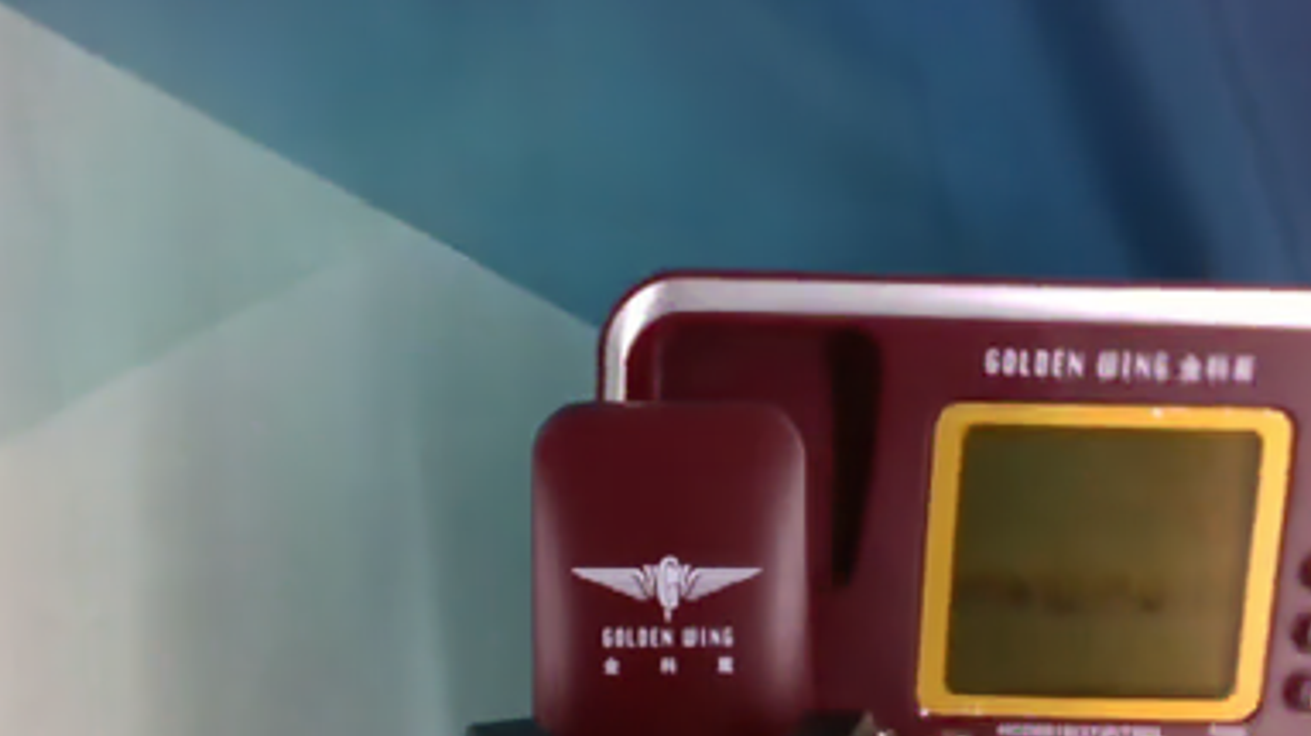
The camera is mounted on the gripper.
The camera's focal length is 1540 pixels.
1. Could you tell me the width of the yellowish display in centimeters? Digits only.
7.2
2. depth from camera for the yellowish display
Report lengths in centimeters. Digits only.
31.5
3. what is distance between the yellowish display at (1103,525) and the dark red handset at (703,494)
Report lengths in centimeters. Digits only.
16.6
